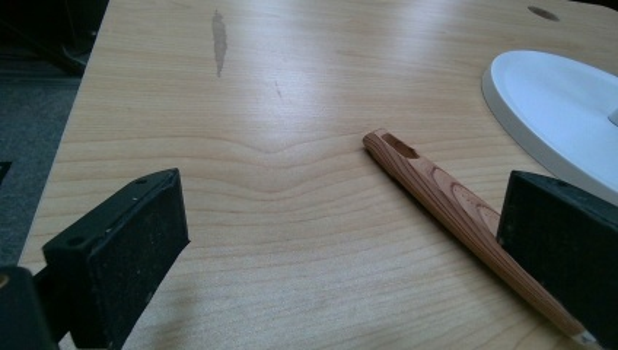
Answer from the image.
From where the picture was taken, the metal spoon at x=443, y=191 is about 14.6 cm away.
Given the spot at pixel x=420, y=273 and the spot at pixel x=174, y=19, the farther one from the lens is the spot at pixel x=174, y=19.
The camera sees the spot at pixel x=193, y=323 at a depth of 10.3 cm.
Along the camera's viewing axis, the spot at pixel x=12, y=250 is 66.7 cm out.
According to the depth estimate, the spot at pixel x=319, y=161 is 16.4 cm from the camera.
